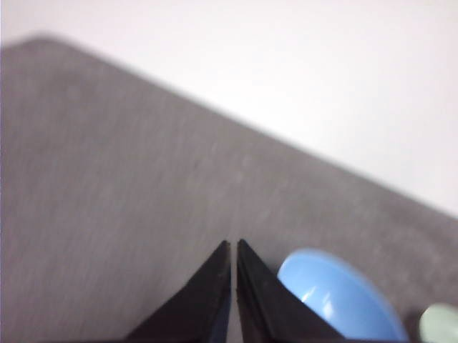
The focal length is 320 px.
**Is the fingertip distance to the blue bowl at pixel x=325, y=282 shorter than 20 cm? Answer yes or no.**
No

